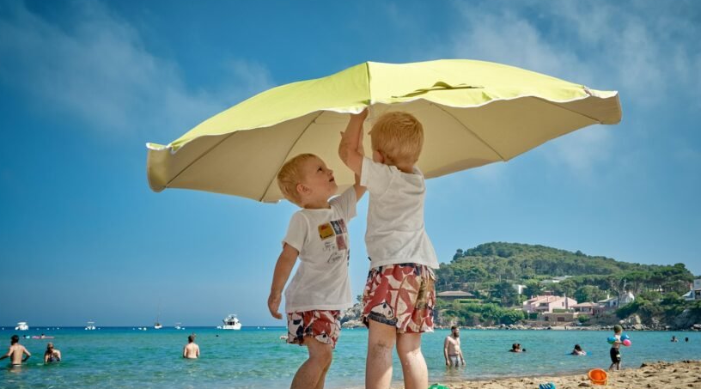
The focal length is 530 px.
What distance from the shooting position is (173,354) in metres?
28.1

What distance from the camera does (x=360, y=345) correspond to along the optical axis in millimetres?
37036

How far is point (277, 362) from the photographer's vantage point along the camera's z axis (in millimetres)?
20513

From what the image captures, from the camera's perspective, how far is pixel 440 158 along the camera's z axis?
14.1 ft

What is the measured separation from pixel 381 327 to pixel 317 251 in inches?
28.7

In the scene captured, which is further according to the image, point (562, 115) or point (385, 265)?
point (562, 115)

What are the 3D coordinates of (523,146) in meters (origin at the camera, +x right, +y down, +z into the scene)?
(1.37, -0.38, 4.13)

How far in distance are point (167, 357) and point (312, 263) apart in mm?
24032

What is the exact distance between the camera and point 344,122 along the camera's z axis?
12.7 feet

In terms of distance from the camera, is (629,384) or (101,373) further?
(101,373)

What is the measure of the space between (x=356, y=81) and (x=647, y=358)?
76.2ft

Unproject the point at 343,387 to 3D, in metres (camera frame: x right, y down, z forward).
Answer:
(-0.15, 4.16, 11.28)

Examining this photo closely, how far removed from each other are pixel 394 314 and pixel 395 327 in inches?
3.1

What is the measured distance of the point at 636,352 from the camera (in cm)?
2607

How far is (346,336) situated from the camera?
7512 centimetres

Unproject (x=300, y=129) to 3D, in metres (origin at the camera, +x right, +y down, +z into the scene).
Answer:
(-0.36, -0.47, 3.83)

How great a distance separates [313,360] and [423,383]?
70cm

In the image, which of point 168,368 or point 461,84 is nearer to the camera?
point 461,84

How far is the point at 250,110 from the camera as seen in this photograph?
3153 mm

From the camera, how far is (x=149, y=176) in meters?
3.47

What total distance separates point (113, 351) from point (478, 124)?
32.1 metres

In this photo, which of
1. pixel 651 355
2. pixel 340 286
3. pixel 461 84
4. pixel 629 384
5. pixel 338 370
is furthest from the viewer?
pixel 651 355

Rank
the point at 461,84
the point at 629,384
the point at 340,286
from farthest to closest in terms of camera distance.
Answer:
the point at 629,384
the point at 340,286
the point at 461,84
